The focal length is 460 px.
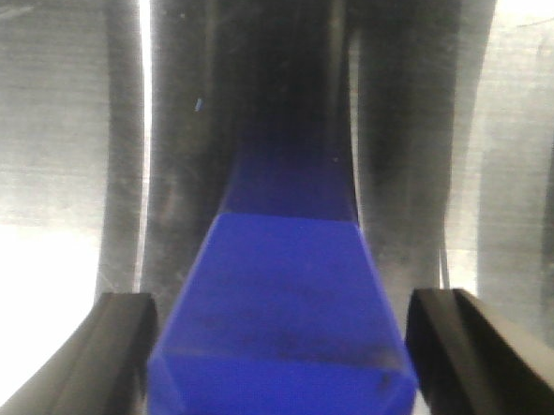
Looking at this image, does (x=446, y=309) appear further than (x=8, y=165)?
No

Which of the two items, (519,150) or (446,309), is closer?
(446,309)

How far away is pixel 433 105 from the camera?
129 mm

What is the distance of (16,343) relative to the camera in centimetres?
16.0

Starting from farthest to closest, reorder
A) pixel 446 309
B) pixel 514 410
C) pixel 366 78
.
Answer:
pixel 366 78
pixel 446 309
pixel 514 410

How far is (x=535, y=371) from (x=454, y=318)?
0.027 m

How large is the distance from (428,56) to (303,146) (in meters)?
0.042

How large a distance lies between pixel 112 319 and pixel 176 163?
0.057 meters

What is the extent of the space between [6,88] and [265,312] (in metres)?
0.102

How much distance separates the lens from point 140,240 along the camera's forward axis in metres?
0.146

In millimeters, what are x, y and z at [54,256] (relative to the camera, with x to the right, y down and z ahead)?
(-71, 15, 150)

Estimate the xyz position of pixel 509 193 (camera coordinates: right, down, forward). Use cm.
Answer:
(6.7, -0.4, 13.5)

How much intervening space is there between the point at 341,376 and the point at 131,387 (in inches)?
1.52

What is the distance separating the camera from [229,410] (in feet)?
0.248

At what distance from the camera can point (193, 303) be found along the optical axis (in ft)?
0.296

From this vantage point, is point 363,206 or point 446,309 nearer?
point 446,309

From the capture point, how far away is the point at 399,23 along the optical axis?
12.2 centimetres

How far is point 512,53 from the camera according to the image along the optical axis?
0.406 feet

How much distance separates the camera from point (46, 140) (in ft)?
0.452

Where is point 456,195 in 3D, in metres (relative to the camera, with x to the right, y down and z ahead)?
(0.053, -0.004, 0.137)

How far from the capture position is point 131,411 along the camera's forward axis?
8.6 cm

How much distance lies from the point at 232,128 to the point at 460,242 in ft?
0.252

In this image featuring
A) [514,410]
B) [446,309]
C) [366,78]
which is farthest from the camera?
[366,78]
